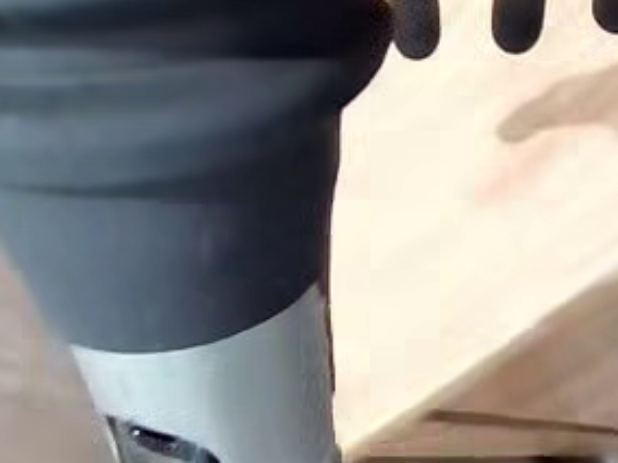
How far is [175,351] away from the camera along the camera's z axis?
0.07 metres

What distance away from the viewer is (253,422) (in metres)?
0.08

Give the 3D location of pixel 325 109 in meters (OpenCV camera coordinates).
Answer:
(0.002, -0.012, 0.062)

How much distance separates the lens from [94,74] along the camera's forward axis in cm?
5.6

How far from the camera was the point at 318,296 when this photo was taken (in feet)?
0.25

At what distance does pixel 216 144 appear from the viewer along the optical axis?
0.06m

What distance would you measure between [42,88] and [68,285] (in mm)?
20

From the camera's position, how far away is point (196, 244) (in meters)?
0.06

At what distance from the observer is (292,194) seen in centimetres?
6.5

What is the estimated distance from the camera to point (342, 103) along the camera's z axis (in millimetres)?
64

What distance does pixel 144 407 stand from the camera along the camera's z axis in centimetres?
7.3

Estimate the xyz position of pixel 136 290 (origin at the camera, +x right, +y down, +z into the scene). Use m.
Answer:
(-0.016, 0.005, 0.066)

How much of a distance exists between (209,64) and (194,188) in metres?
0.01

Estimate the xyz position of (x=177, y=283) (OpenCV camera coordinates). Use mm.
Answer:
(-12, 5, 66)
